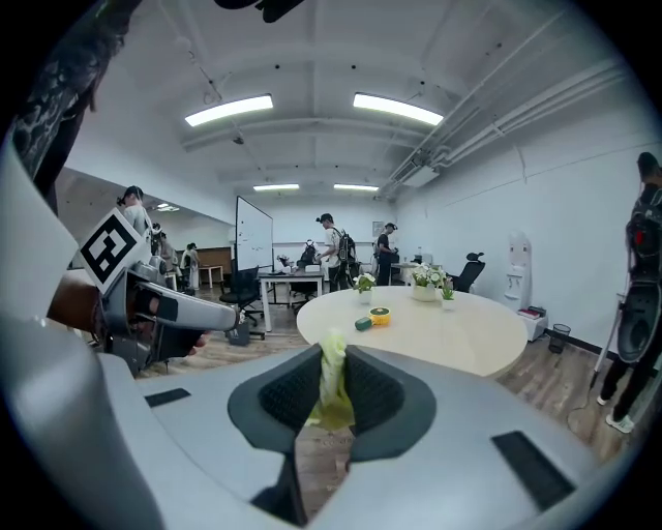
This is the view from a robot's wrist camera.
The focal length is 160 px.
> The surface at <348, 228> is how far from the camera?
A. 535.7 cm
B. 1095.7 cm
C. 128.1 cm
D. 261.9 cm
A. 535.7 cm
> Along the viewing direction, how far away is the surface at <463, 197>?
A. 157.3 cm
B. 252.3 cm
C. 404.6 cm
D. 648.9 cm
B. 252.3 cm
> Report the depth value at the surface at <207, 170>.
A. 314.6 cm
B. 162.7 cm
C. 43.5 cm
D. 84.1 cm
A. 314.6 cm
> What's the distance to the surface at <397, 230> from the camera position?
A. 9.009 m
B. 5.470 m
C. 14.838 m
B. 5.470 m
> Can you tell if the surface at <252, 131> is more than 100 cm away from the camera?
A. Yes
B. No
A. Yes
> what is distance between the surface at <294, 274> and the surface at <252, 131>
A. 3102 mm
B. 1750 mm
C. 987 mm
A. 3102 mm
